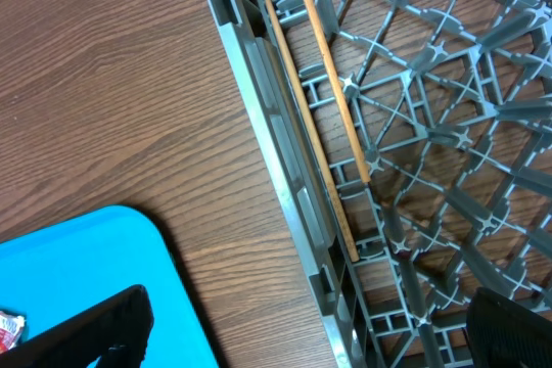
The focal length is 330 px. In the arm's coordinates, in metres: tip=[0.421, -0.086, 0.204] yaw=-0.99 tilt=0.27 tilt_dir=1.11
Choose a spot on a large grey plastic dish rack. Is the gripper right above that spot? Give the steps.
Large grey plastic dish rack: at (474, 153)
Where the gripper would land: (340, 178)
Offset right in the picture ~ 0.107 m
Offset up in the picture ~ 0.025 m
Picture right, in the arm's axes = (cos(yaw), sin(yaw)) = (cos(-0.99), sin(-0.99)) = (0.549, -0.836)
Picture up, in the arm's axes = (-sin(yaw), cos(yaw)) = (0.836, 0.549)
Move = offset right * picture right + offset up * picture up = 0.107 * (0.549, -0.836) + 0.025 * (0.836, 0.549) = (0.080, -0.076) m
New position = tip + move = (0.421, -0.086) + (0.080, -0.076) = (0.501, -0.162) m
Distance to move = sqrt(0.080**2 + (-0.076)**2) = 0.110 m
Lined up (within 0.02 m)? 0.110 >= 0.02, so no
